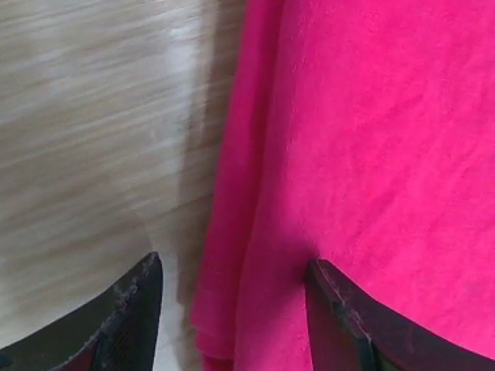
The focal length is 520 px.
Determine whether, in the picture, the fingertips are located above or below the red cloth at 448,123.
In the picture, the fingertips are below the red cloth at 448,123.
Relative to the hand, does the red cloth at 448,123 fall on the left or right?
Going by the photo, right.
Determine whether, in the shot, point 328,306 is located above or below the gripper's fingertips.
Point 328,306 appears below the gripper's fingertips in the shot.
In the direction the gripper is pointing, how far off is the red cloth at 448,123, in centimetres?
4.3 cm along the approach axis.
